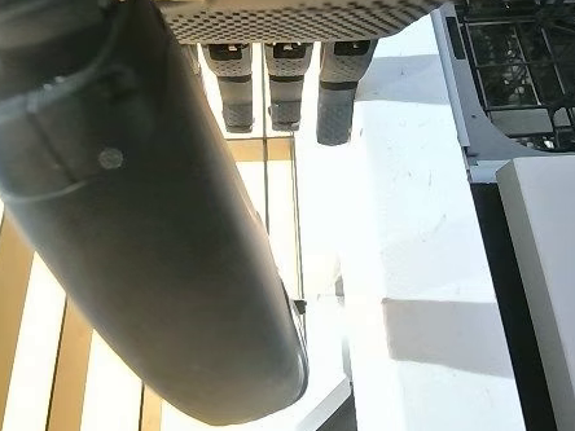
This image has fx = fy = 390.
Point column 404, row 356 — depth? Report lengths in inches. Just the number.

5.5

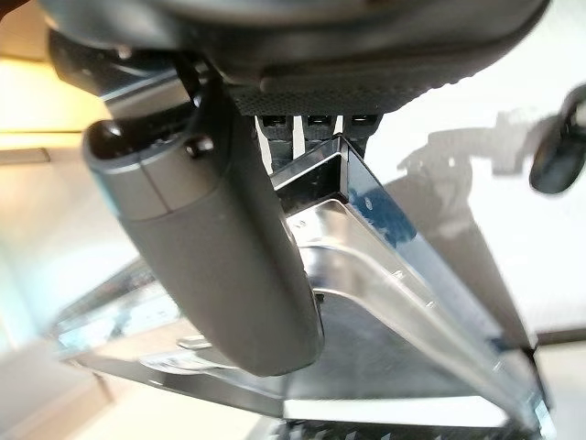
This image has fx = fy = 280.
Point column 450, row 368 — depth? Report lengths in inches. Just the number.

7.1

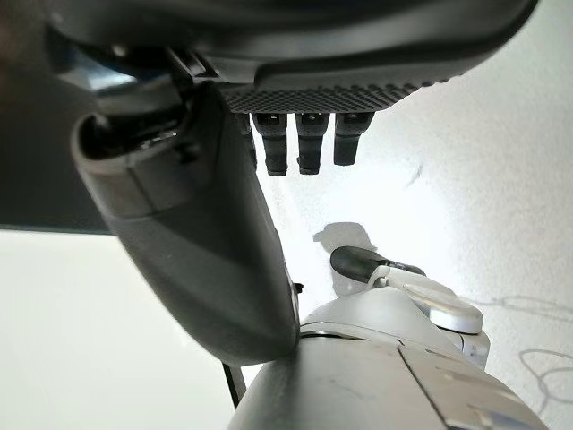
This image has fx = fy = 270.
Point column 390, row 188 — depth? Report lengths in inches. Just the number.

27.9

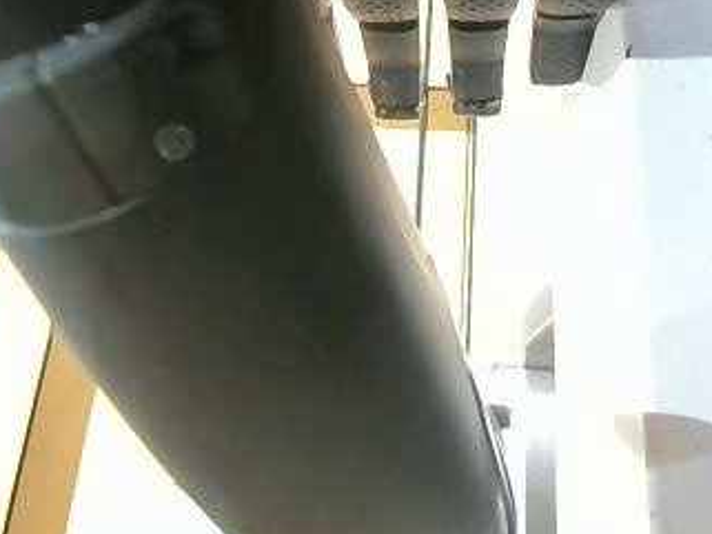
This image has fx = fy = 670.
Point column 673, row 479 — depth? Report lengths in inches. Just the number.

3.7

